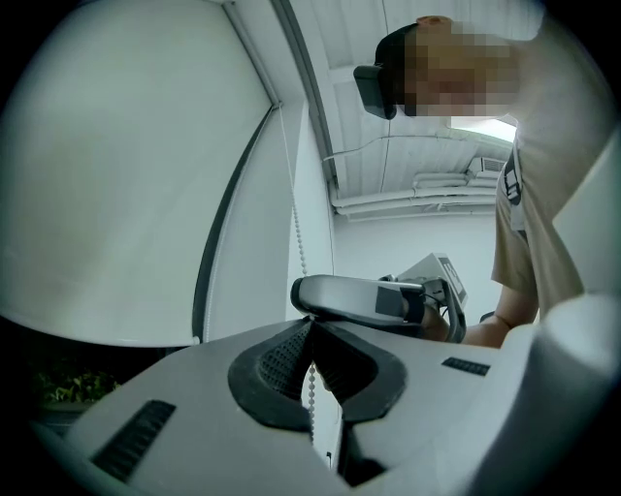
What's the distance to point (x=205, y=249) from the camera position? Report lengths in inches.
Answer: 12.8 inches
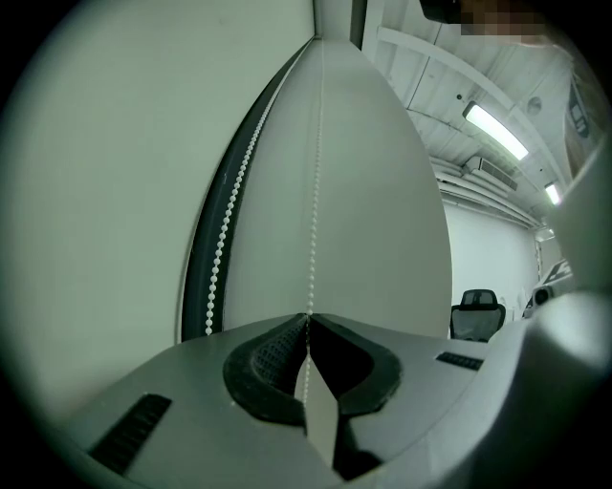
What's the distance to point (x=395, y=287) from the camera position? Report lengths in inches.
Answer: 4.7 inches
